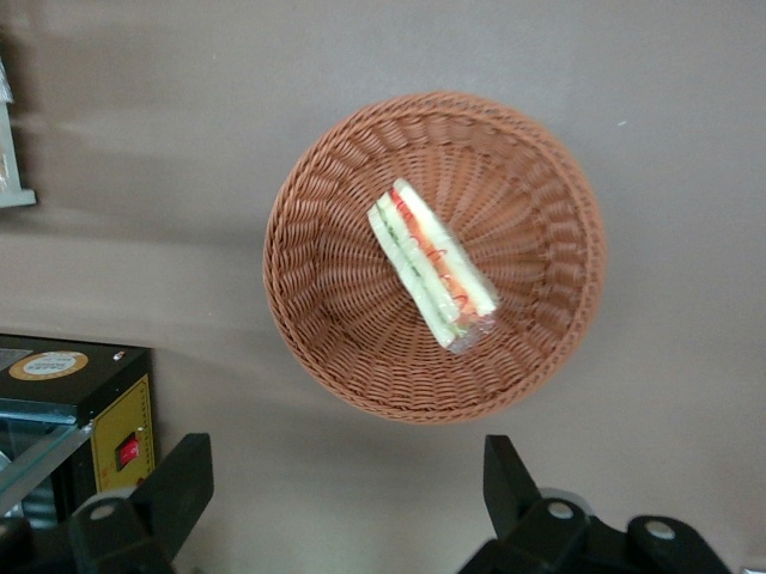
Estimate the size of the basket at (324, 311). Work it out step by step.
Real size ≈ 28.9 cm
Edges: (315, 376), (553, 139)
Size in pixels = √((553 − 315)² + (376 − 139)²) = 336 px
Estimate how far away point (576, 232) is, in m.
0.395
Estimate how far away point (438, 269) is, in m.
0.355
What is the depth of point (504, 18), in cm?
39.0
